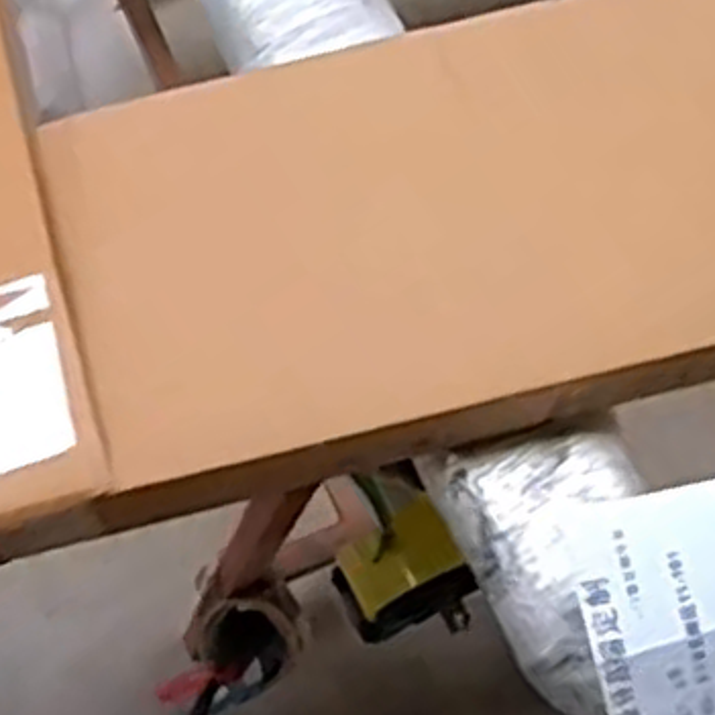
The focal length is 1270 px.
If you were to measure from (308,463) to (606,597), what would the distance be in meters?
0.160

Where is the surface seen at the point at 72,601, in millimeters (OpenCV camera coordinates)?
(-299, 255, 1333)

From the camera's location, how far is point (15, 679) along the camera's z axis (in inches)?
52.23

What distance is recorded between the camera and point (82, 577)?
133.0 cm

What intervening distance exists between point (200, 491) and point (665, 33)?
0.933 ft

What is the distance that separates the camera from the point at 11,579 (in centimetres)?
131.6

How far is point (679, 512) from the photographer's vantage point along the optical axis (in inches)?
16.09

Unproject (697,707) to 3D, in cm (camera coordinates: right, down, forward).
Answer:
(11.1, 11.5, 43.0)

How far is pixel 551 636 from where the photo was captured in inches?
22.17

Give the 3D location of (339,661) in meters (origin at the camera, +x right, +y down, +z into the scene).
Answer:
(-0.021, 0.321, 1.368)

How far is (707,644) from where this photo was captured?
415 mm

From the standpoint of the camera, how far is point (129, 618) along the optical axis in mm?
1338

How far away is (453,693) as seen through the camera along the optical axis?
1.346m

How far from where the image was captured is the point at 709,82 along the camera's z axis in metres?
0.563
